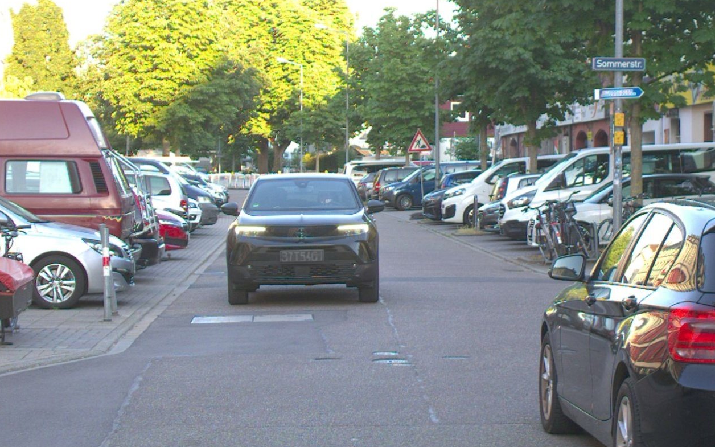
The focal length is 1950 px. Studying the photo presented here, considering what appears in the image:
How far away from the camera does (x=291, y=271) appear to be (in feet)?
73.6

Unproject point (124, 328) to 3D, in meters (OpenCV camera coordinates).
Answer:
(-2.32, 1.04, 19.38)

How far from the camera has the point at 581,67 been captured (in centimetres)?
4720

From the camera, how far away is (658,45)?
3346 cm

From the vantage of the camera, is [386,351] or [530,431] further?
[386,351]

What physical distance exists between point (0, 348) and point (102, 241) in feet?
17.3

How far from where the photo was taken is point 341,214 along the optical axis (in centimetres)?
2262

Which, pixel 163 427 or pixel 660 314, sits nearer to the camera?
pixel 660 314

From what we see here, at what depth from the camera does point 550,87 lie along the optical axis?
1913 inches

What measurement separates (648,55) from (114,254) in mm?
10995

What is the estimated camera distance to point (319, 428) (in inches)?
468

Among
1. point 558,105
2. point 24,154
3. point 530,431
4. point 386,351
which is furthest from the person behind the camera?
point 558,105

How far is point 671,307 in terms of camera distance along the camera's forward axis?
8536 millimetres

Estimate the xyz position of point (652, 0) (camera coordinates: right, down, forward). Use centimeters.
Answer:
(500, -376, 3310)

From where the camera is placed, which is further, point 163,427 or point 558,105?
point 558,105

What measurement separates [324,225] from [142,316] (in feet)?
8.27

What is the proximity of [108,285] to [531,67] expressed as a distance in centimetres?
2590

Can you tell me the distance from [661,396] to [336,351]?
8.49 metres

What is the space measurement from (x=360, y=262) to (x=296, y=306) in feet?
2.90

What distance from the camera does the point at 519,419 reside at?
481 inches

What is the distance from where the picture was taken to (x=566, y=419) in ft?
36.7

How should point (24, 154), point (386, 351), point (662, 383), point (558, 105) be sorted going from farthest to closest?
point (558, 105), point (24, 154), point (386, 351), point (662, 383)

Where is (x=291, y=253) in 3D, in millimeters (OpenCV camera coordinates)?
(-744, 339, 22036)
